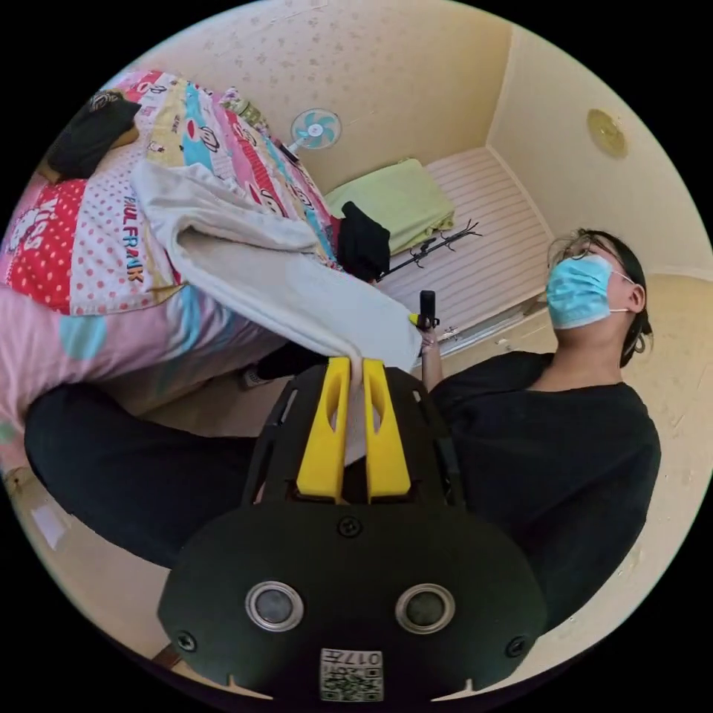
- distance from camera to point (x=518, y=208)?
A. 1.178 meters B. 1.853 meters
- B. 1.853 meters
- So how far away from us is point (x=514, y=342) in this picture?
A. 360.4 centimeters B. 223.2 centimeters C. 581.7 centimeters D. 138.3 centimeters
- D. 138.3 centimeters
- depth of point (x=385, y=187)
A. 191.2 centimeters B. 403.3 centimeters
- A. 191.2 centimeters
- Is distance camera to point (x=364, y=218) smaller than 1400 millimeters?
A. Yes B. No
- A. Yes
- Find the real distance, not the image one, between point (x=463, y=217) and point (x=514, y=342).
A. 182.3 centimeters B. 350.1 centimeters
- A. 182.3 centimeters
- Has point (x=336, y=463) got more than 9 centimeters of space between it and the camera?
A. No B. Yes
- A. No
